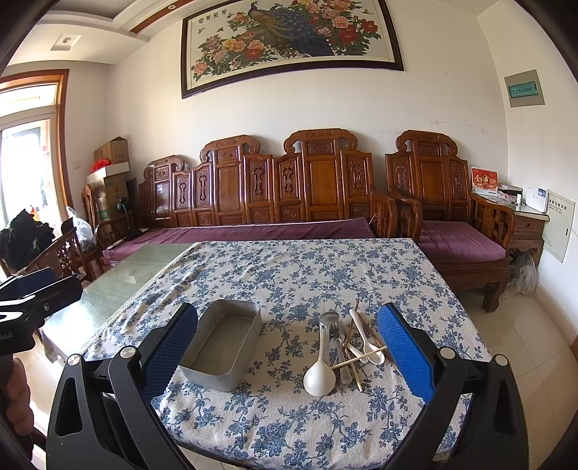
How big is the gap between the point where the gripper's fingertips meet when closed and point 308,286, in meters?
0.50

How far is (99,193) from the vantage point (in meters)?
1.52

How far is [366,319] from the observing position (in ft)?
1.53

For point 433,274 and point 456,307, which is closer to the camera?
point 456,307

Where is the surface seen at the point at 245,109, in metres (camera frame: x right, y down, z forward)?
(-0.325, -1.045, 1.475)

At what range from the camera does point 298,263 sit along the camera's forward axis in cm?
75.5

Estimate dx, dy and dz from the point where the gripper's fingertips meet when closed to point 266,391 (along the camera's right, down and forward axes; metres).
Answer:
(-0.039, 0.218, 0.194)

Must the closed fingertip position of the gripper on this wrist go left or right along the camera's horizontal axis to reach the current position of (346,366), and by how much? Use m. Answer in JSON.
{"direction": "right", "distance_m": 0.105}

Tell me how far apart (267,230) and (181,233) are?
2.322ft

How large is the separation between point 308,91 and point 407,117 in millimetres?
754

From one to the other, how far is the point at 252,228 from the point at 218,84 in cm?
123.3

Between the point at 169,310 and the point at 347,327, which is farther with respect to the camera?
the point at 169,310

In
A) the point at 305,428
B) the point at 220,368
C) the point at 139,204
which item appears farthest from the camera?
the point at 139,204

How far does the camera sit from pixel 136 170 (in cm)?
184.4

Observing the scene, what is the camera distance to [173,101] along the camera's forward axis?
151.9 cm

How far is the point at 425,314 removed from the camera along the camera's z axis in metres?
0.44

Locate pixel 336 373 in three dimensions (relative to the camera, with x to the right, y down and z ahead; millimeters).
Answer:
(87, 232, 346)

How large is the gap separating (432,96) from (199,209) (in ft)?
6.86

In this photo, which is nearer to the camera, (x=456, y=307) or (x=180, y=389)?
(x=180, y=389)

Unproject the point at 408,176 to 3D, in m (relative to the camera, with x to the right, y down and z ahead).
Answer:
(0.851, -0.474, 1.357)

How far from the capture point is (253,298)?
592 mm

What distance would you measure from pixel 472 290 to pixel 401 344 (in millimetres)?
1312

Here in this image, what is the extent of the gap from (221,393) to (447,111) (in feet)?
6.68

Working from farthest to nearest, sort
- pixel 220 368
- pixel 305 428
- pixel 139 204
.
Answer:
pixel 139 204 → pixel 220 368 → pixel 305 428

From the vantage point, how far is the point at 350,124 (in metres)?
1.39

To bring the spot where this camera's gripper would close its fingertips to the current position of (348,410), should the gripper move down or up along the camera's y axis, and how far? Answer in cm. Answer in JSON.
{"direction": "down", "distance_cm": 22.7}

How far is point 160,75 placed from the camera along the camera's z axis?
141.8 centimetres
